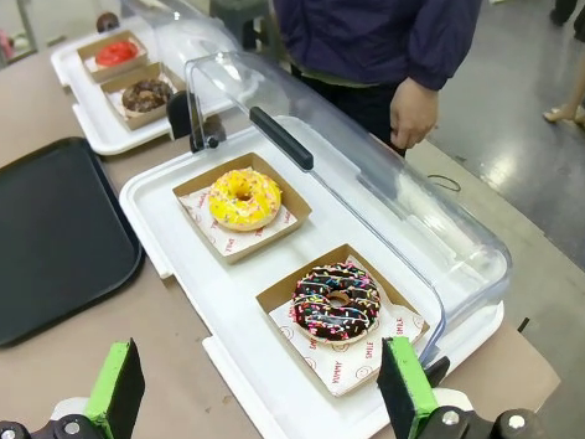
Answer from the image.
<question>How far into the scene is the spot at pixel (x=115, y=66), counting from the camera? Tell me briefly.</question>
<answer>About 0.810 metres.</answer>
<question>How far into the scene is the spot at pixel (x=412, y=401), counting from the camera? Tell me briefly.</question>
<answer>About 0.099 metres.</answer>
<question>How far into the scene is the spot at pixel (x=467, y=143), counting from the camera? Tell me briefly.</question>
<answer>About 1.902 metres.</answer>
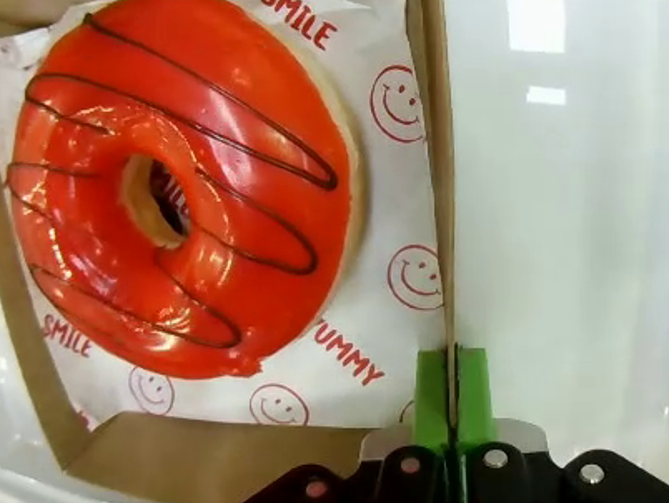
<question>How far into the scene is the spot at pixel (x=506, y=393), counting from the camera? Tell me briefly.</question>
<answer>About 0.159 metres.</answer>
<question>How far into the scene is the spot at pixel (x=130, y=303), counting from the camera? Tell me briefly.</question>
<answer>About 0.141 metres.</answer>
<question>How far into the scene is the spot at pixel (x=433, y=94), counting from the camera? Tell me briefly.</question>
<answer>About 0.121 metres.</answer>
